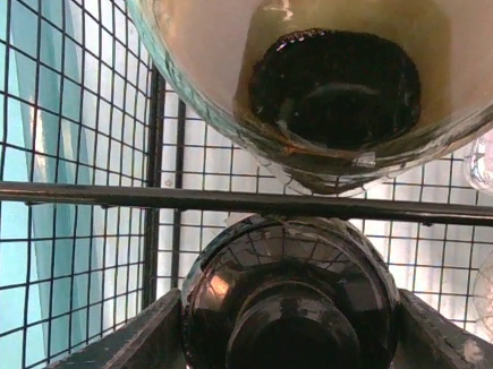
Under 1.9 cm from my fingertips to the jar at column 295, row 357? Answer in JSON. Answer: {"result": false}
